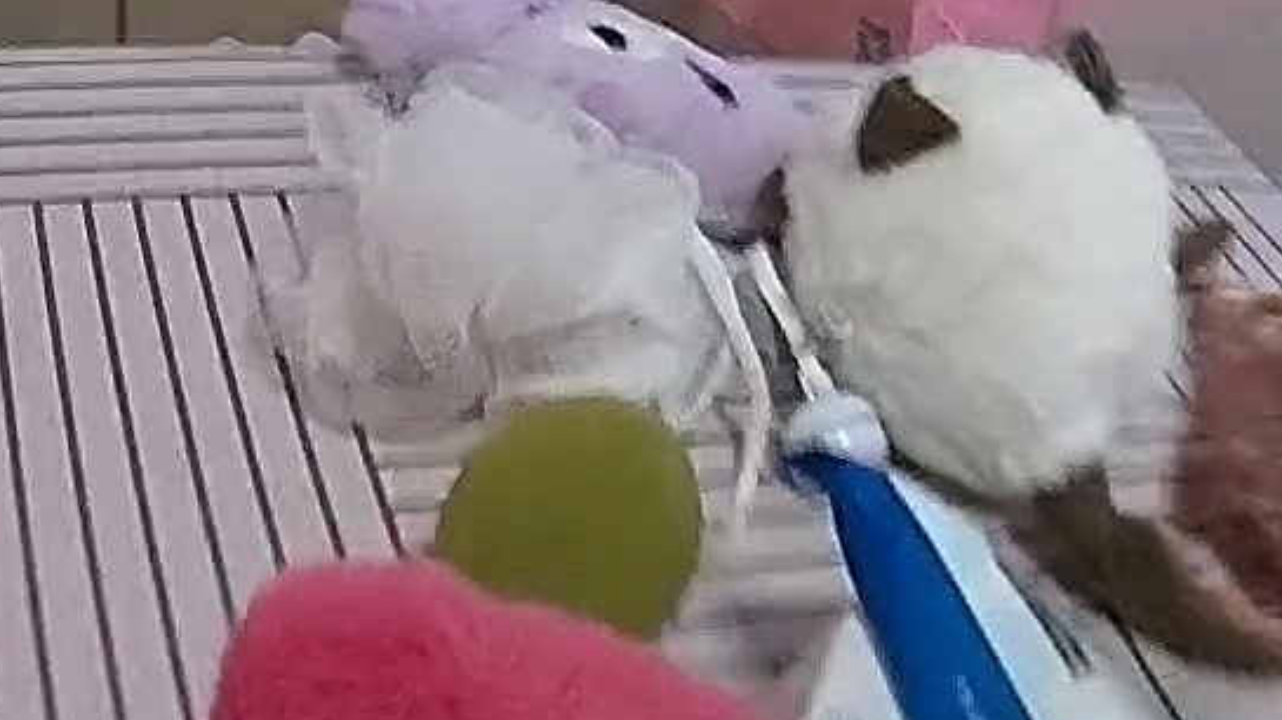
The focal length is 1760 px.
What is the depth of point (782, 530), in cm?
30.8
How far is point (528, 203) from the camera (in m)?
0.280
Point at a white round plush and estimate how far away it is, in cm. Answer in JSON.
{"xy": [989, 283], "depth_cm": 29.9}
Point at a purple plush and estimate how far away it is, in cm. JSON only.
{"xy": [688, 104], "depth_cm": 33.6}
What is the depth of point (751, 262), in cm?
33.9
